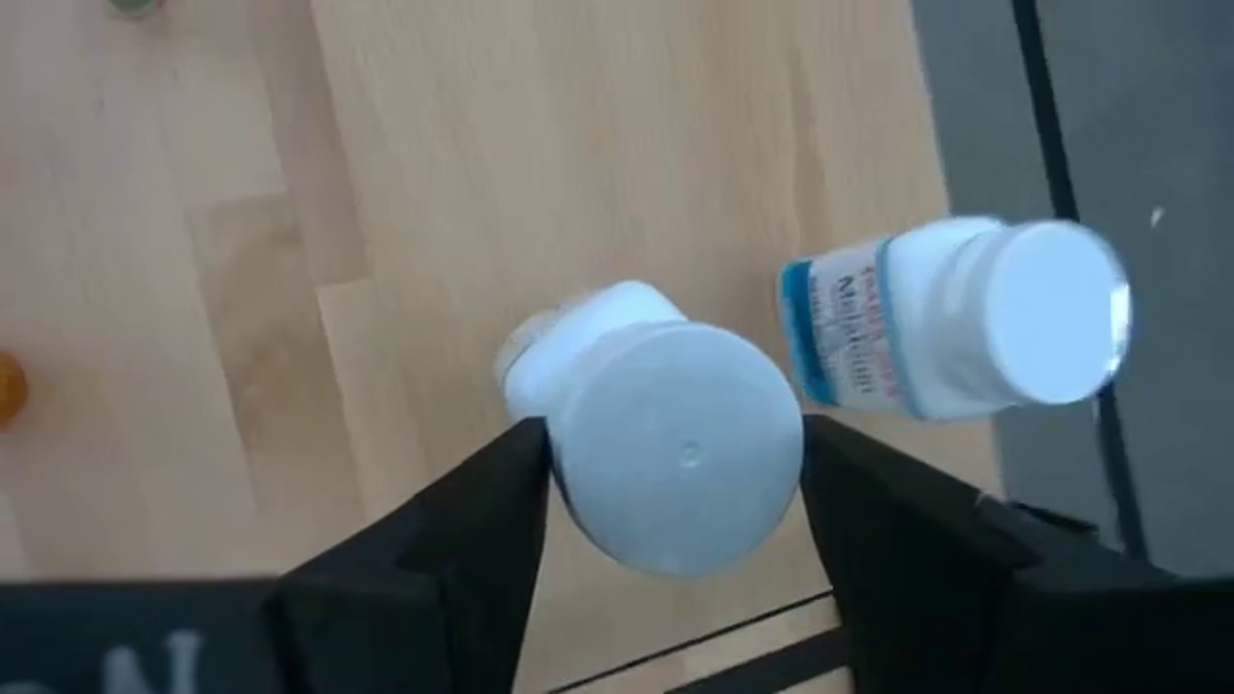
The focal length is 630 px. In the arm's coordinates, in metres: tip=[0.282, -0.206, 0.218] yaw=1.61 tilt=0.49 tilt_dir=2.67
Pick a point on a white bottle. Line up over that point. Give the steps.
White bottle: pixel (957, 320)
Going straight down, the gripper lands at: (674, 457)
Gap right in the picture ≈ 0.066 m
Gap up in the picture ≈ 0.025 m
Picture right, in the arm's axes = (cos(yaw), sin(yaw)) = (cos(1.61), sin(1.61)) = (-0.039, 0.999)
Picture up, in the arm's axes = (-sin(yaw), cos(yaw)) = (-0.999, -0.039)
Move = gap right * picture right + gap up * picture up = 0.066 * (-0.039, 0.999) + 0.025 * (-0.999, -0.039) = (-0.028, 0.065) m
Goal = tip + move = (0.282, -0.206) + (-0.028, 0.065) = (0.254, -0.141) m
Length of the move = sqrt((-0.028)^2 + 0.065^2) = 0.071 m
Lined up before moving (within 0.02 m)? 0.071 >= 0.02, so no
